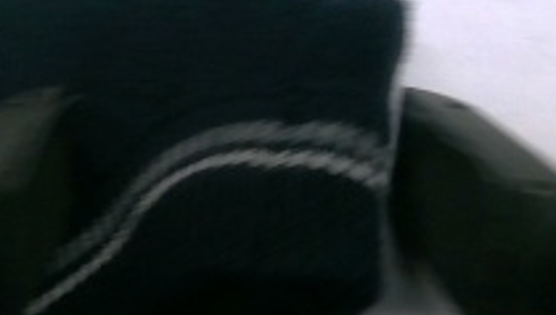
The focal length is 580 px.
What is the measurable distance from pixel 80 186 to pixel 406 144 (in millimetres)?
54

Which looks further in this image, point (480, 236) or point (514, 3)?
point (514, 3)

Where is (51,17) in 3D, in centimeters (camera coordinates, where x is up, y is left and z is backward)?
(2.9, 4.7, -11.3)

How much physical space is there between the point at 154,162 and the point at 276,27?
0.033 m

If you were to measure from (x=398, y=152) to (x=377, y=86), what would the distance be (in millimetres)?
11

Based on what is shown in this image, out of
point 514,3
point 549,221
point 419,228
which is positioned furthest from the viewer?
point 514,3

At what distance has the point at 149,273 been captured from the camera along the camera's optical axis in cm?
8.5

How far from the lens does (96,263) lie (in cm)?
8.6

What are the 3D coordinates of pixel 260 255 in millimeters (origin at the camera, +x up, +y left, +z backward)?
(-14, 3, -84)

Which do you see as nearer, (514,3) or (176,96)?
(176,96)

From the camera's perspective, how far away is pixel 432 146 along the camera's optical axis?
90 mm

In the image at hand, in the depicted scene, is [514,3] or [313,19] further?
[514,3]

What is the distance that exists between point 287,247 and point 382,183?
18 millimetres

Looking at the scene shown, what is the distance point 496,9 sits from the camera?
146 mm

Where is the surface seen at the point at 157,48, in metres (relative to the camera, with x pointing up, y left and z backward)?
(0.020, 0.023, -0.105)

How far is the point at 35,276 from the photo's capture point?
79 millimetres

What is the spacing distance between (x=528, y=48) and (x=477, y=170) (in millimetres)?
74

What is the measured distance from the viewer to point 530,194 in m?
0.074

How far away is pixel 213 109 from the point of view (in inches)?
3.77

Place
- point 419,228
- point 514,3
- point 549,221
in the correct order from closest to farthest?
point 549,221 < point 419,228 < point 514,3

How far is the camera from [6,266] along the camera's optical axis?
7.0cm

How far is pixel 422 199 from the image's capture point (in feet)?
0.309

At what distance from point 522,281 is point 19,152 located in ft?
0.219
